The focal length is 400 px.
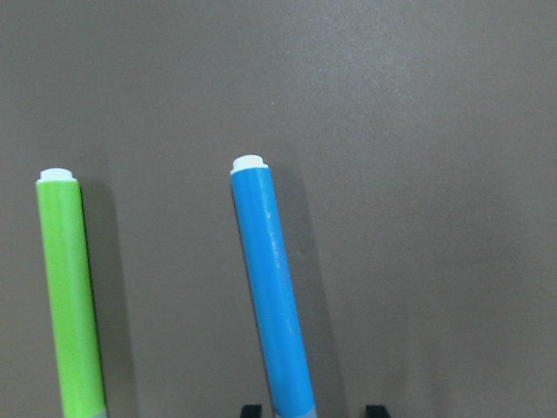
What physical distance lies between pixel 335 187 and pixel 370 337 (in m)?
0.06

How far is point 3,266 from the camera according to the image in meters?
0.17

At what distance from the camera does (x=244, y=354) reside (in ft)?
0.53

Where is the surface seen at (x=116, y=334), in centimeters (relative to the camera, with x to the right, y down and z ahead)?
(-6.8, 5.3, 16.7)

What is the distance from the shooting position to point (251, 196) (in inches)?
5.99

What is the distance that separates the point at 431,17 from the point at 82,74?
0.15m

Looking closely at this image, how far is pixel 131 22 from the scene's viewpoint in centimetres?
17.8

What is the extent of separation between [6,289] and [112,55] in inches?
4.39

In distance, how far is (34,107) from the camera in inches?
7.01

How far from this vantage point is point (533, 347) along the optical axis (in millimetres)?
153

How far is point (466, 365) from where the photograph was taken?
0.506 feet

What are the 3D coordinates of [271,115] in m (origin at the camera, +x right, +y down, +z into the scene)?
(-0.003, -0.039, 0.169)

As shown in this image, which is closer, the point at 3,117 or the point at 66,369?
the point at 66,369

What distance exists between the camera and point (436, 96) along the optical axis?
0.536 ft

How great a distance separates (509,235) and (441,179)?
3.4cm

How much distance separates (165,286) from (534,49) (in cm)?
17.9

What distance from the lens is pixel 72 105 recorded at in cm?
17.7

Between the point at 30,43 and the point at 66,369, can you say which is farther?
the point at 30,43

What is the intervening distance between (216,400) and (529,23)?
0.650 feet

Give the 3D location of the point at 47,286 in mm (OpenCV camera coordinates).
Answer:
(-99, 34, 171)
